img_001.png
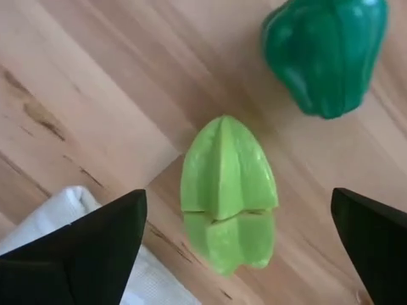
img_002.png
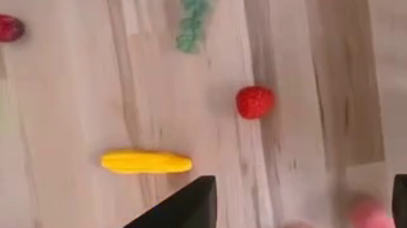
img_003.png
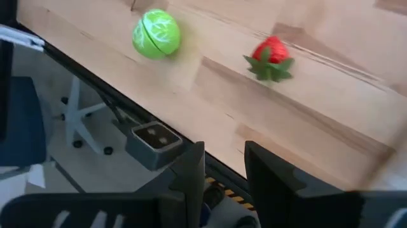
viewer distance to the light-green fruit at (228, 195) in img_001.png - 12.7 centimetres
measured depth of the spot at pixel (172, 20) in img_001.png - 14.4 centimetres
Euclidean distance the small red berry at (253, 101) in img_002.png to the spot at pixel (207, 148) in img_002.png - 5.3 centimetres
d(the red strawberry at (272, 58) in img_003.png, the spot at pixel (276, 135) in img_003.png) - 7.3 centimetres
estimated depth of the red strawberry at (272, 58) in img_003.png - 16.5 centimetres
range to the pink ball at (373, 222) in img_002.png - 26.4 centimetres
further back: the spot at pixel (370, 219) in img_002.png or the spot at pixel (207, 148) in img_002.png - the spot at pixel (207, 148) in img_002.png
